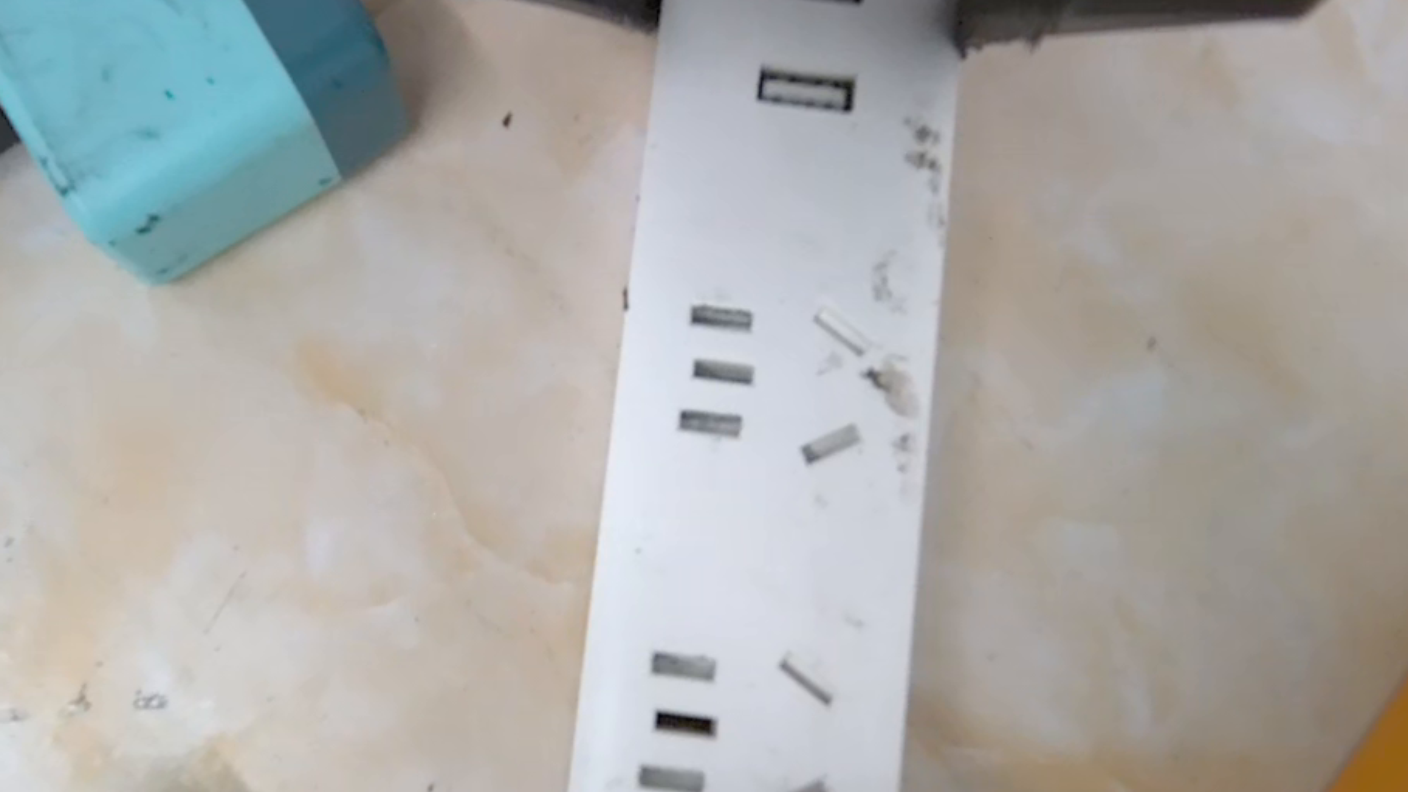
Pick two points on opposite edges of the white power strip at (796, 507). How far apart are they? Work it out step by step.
Real size ≈ 3.9 cm
Endpoints: (605, 490), (921, 519)
Size in the image = √((921 - 605)² + (519 - 490)²) = 317 px
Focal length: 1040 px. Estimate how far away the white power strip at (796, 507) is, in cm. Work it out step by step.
Depth = focal length × real size / size in the image = 1040 × 3.9 / 317 = 12.8 cm
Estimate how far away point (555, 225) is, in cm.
15.7
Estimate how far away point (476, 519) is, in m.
0.152
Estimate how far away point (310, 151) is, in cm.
14.0
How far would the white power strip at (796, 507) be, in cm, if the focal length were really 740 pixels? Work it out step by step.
Depth = focal length × real size / size in the image = 740 × 3.9 / 317 = 9.1 cm
